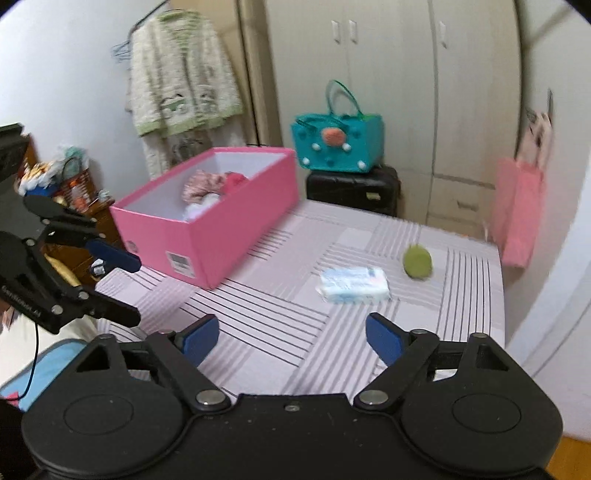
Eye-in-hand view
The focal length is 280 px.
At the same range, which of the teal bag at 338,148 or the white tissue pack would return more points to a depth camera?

The teal bag

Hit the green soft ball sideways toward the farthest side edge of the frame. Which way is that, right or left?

Left

